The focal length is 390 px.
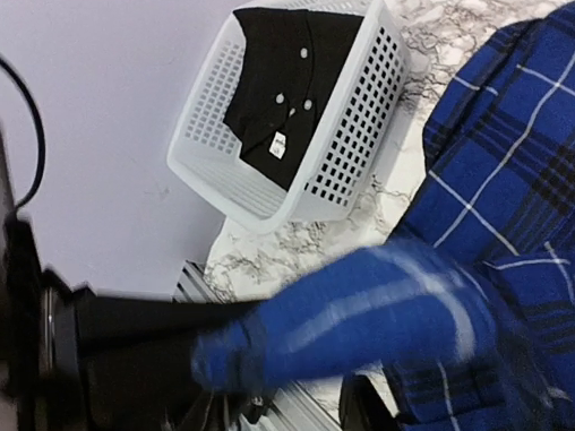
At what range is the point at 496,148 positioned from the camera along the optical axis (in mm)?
274

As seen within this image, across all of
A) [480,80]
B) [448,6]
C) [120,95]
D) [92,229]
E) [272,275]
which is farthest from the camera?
[92,229]

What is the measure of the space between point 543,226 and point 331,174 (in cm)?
18.3

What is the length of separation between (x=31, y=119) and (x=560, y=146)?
61.4cm

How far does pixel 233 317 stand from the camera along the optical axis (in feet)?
0.386

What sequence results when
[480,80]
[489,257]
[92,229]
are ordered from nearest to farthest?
[489,257]
[480,80]
[92,229]

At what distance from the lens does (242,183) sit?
1.580 ft

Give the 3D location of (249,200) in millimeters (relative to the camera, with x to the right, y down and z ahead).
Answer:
(-39, -15, 404)

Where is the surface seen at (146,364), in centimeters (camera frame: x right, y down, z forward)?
(-3.9, 4.2, 10.0)

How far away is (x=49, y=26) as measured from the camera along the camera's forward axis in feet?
1.414

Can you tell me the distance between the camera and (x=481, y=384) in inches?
8.62

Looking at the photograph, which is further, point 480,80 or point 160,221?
point 160,221

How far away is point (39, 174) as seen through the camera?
49.3 cm

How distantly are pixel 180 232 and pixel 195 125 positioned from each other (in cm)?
18.5

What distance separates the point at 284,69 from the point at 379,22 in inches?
8.67

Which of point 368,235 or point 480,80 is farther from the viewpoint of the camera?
point 368,235

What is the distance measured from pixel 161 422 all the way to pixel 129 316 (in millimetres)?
35

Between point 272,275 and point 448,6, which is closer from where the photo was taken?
point 448,6

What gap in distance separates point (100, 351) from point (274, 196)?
353 millimetres

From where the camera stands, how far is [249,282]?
1.624 ft

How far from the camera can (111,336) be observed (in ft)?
0.346

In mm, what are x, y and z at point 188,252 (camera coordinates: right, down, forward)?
(-172, 65, 663)

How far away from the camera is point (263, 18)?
0.475 m
